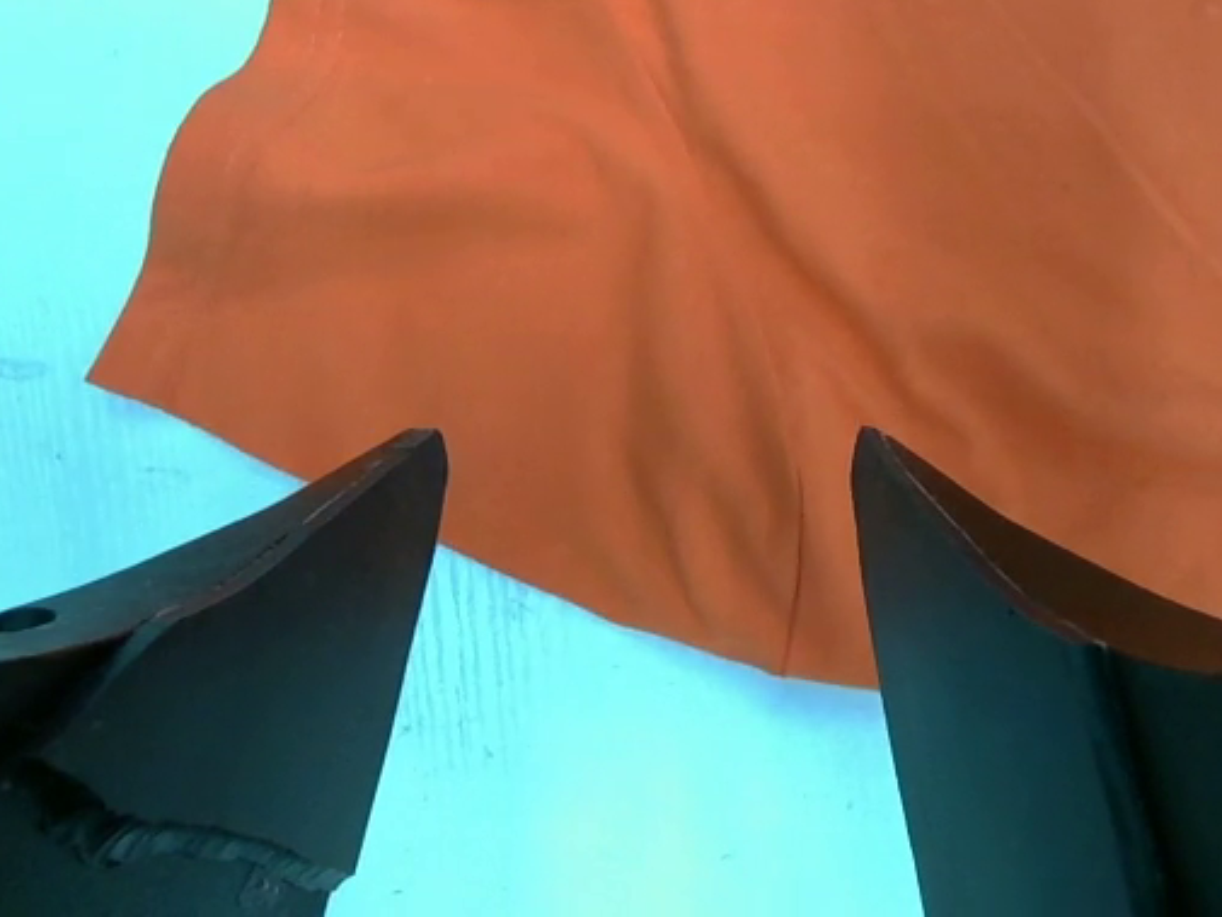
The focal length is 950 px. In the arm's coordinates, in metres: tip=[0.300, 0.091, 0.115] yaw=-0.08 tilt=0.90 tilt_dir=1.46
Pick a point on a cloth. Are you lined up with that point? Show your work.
Cloth: at (988, 112)
Spot straight below the gripper: (646, 420)
Gap right in the image ≈ 0.090 m
Gap up in the image ≈ 0.082 m
Image right, in the arm's axes = (cos(yaw), sin(yaw)) = (cos(-0.08), sin(-0.08)) = (0.997, -0.080)
Image up, in the arm's axes = (-sin(yaw), cos(yaw)) = (0.080, 0.997)
Move = gap right × image right + gap up × image up = 0.090 × (0.997, -0.080) + 0.082 × (0.080, 0.997) = (0.096, 0.075) m
Goal = tip + move = (0.300, 0.091) + (0.096, 0.075) = (0.396, 0.166) m
Length of the move = √(0.096² + 0.075²) = 0.122 m
Lined up (within 0.02 m)? 0.122 ≥ 0.02, so no
